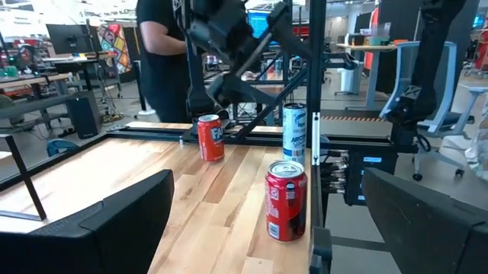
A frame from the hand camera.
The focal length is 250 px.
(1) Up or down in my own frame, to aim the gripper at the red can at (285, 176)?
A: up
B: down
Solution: B
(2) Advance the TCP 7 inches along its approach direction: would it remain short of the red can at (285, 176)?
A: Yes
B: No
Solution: A
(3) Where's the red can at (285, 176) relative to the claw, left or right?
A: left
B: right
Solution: B
